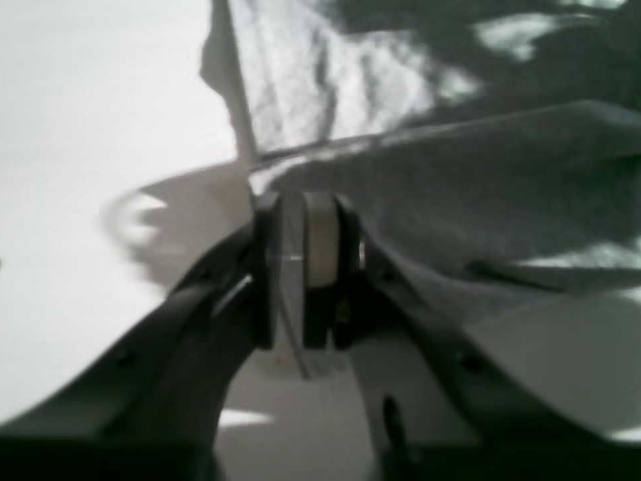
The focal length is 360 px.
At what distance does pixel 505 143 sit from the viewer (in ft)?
0.573

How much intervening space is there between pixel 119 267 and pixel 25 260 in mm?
70

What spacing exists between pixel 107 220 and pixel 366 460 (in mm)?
203

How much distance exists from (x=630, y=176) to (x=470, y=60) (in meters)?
0.096

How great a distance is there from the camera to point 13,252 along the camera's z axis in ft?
0.739

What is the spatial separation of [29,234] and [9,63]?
0.136 m

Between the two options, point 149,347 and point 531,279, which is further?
point 531,279

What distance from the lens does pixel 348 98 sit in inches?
8.38

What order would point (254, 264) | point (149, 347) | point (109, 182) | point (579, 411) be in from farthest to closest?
point (109, 182) → point (579, 411) → point (254, 264) → point (149, 347)

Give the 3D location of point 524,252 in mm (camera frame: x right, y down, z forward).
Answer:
(91, 5, 168)

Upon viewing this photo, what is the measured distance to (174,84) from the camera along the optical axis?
23.5 cm

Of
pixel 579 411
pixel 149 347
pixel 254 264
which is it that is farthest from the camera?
pixel 579 411

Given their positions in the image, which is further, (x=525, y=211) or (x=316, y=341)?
(x=525, y=211)

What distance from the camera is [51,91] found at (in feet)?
0.805

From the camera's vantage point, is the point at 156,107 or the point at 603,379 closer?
the point at 603,379

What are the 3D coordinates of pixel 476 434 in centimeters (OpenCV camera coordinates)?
(2.1, 2.6, 5.0)

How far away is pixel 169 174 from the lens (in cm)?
22.3

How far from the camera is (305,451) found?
7.28 inches

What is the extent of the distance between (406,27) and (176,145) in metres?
0.155

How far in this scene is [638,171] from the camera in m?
0.167

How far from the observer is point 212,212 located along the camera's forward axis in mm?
216

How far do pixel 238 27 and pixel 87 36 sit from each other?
119 mm

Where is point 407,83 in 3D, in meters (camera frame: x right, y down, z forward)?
(0.049, -0.088, 0.209)
